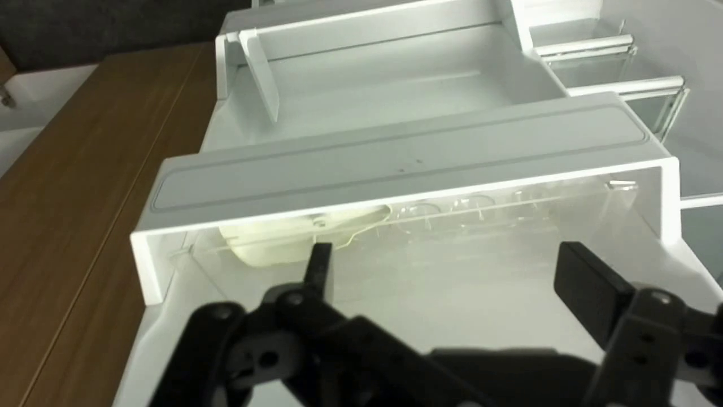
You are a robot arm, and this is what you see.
i need the depth for the spot at [112, 82]
Report lengths in centimetres.
=> 121.4
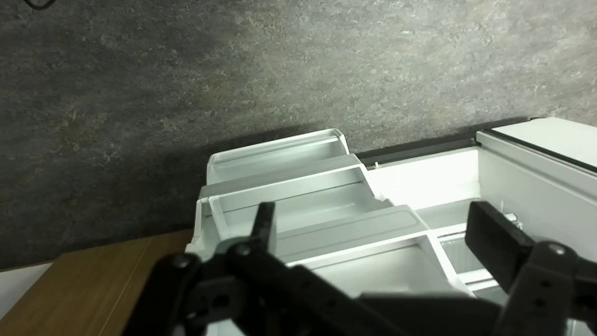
i need the depth for the spot at [130, 191]
Report lengths in centimetres.
=> 135.7
